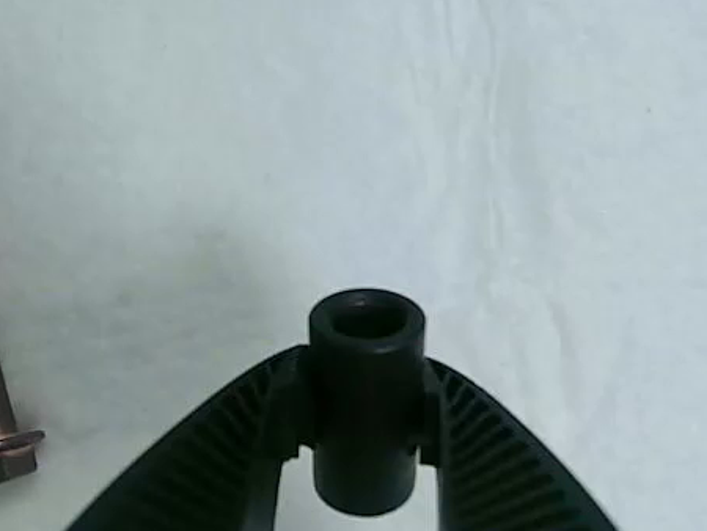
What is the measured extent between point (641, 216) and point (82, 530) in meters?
0.144

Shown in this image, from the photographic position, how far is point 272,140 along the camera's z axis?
0.599ft

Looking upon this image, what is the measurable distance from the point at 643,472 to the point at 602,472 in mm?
10

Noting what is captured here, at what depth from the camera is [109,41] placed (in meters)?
0.187

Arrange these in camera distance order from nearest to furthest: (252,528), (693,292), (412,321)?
(252,528), (412,321), (693,292)

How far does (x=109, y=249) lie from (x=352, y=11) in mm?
87

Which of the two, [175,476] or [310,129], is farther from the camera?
[310,129]

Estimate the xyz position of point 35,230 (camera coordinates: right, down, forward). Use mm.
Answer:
(-81, -9, 185)

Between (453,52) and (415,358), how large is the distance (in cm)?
9.4

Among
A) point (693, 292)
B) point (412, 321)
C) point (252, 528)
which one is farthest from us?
point (693, 292)

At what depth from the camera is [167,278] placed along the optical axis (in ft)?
0.596

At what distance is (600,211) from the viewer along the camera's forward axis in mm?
176

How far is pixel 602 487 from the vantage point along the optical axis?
17.2 cm

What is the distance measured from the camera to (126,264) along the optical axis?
7.19 inches

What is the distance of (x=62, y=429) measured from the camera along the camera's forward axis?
0.181 meters

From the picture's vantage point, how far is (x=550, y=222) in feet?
0.581

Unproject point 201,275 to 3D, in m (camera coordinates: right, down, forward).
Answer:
(-0.038, 0.003, 0.181)

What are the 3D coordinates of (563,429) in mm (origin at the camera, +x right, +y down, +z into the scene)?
(52, 41, 173)

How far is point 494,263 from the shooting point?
6.98 inches

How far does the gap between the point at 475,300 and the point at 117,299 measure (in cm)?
9.0

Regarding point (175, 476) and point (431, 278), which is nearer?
point (175, 476)

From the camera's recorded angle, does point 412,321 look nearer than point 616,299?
Yes

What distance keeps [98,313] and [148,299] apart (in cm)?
1.3
